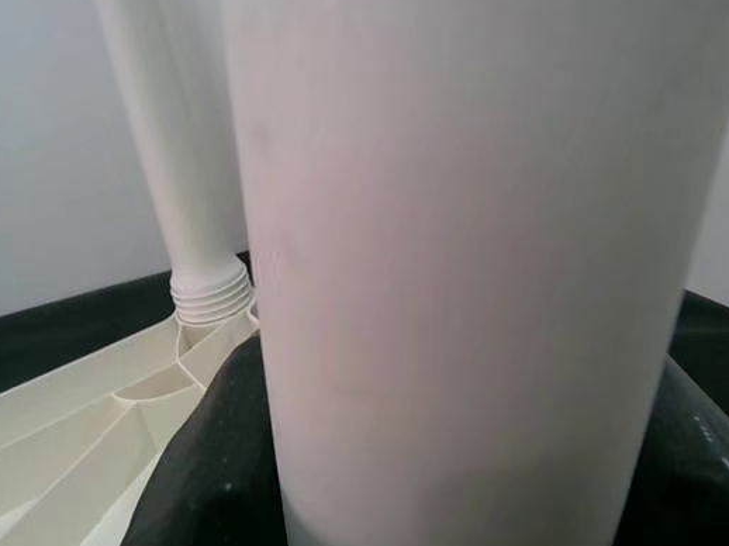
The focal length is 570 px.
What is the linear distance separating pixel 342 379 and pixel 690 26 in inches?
1.64

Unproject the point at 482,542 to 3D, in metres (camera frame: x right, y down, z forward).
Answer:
(0.011, 0.026, 0.054)

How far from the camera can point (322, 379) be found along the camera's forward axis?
0.053m

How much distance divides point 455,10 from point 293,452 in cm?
4.3

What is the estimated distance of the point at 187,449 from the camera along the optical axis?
61 millimetres

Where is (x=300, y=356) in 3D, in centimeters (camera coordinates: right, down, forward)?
(-0.6, 0.8, 5.3)

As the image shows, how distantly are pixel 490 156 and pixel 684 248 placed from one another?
25 mm

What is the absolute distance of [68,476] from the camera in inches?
11.07

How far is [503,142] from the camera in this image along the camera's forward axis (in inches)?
1.84

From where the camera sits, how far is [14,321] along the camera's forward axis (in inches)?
16.82

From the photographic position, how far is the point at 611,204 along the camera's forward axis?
0.165 feet

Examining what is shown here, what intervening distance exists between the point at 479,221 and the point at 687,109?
2.1 cm

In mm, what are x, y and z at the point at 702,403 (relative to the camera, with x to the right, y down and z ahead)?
(38, 15, 63)

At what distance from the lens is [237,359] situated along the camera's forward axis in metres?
0.073

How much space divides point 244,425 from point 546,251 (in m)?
0.037

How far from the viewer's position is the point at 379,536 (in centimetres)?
5.5

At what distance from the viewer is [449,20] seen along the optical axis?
0.043m

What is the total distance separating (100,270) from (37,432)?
6.58 inches
